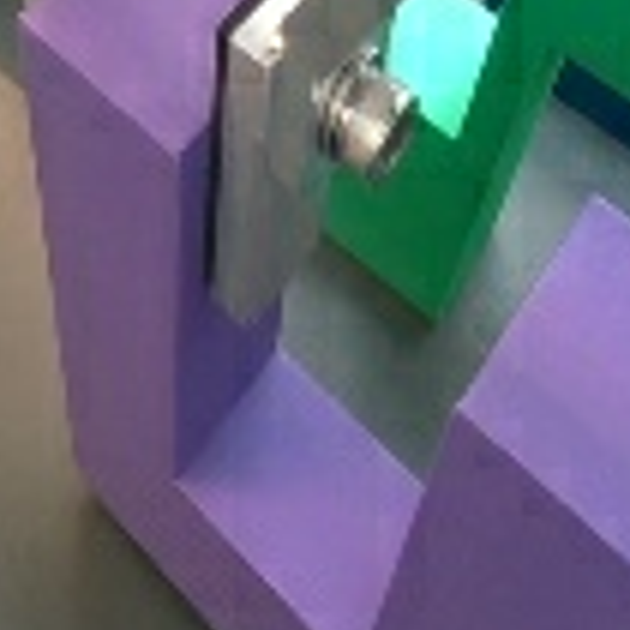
The real-world distance between the spot at column 525, row 129 and the spot at column 417, row 441 is approximately 2 inches.
For the spot at column 459, row 159 versus the spot at column 105, row 123, closer to the camera is the spot at column 105, row 123.
The spot at column 459, row 159 and the spot at column 333, row 351 sit about 2 inches from each other.
From where the picture was taken, the spot at column 417, row 441 is about 9 inches away.
The scene depth at the spot at column 225, row 429 is 7 inches.
Relative to the camera, the spot at column 381, row 351 sits at a depth of 9 inches.
